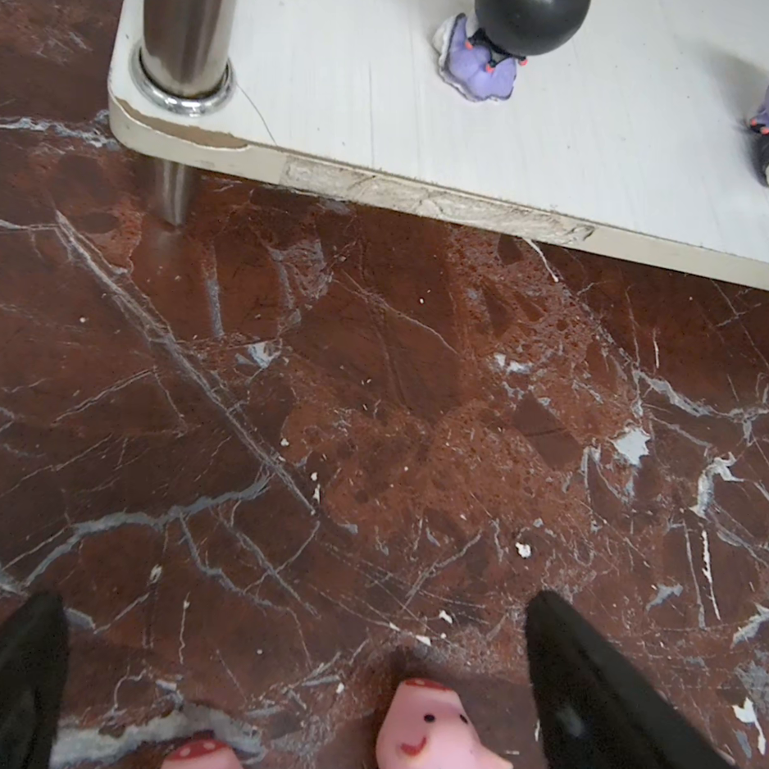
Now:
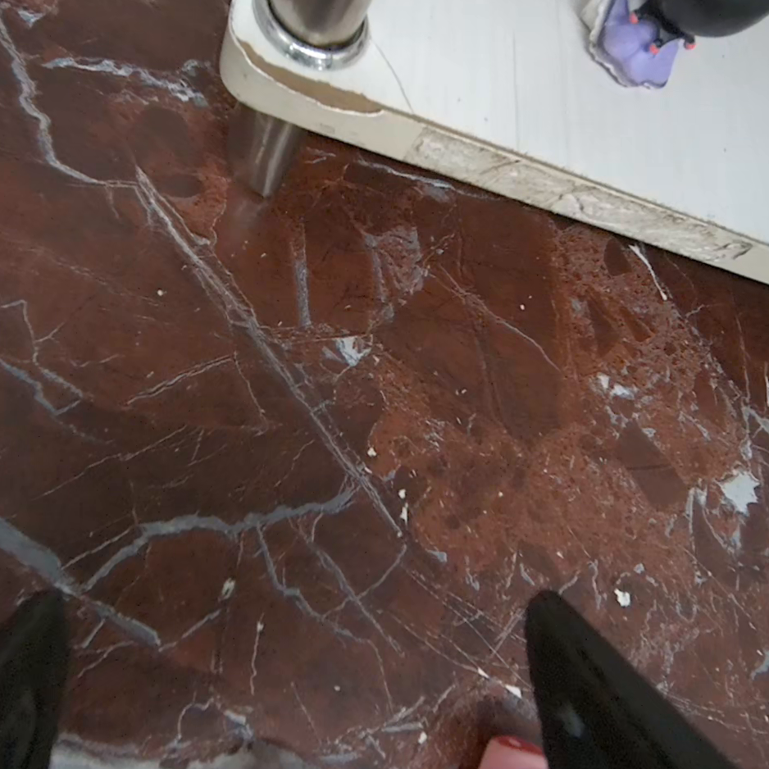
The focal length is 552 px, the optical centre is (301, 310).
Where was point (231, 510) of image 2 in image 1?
[156, 505]
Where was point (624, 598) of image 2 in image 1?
[525, 550]
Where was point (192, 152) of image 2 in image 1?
[107, 192]
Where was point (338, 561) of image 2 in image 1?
[257, 540]
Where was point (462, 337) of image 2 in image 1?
[366, 333]
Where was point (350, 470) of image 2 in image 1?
[265, 460]
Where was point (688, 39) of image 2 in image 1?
[518, 58]
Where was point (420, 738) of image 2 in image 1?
[337, 688]
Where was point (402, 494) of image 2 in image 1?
[314, 477]
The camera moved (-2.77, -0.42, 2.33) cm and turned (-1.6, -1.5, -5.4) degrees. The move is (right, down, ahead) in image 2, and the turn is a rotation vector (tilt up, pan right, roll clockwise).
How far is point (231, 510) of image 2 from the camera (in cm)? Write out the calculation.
In image 1: (156, 505)
Lens distortion: small, but non-square pixels can throw off triangulation
Estimated depth ≈ 16.0 cm
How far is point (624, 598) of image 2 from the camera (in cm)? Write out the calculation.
In image 1: (525, 550)
Lens distortion: small, but non-square pixels can throw off triangulation
Estimated depth ≈ 19.0 cm
